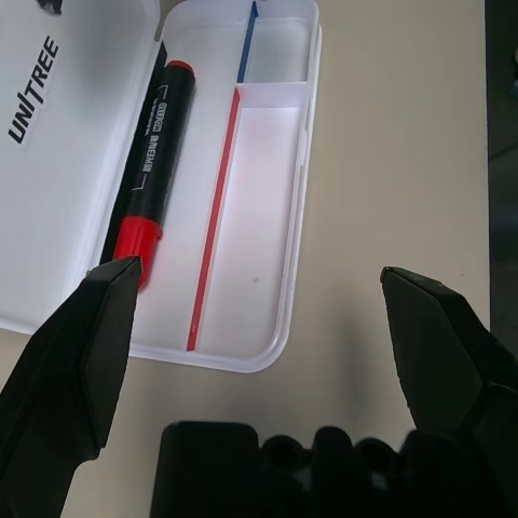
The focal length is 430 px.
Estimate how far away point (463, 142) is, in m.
0.190
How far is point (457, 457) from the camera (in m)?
0.062
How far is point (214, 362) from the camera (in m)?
0.173
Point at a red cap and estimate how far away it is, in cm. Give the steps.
Pixel: (140, 234)
Edges: (117, 244), (154, 256)
Size in the image = √((154 − 117)² + (256 − 244)²) = 39 px
Physical size ≈ 1.7 cm
Distance from the camera = focal length × physical size ÷ size in the image = 430 × 1.7 ÷ 39 = 18.7 cm
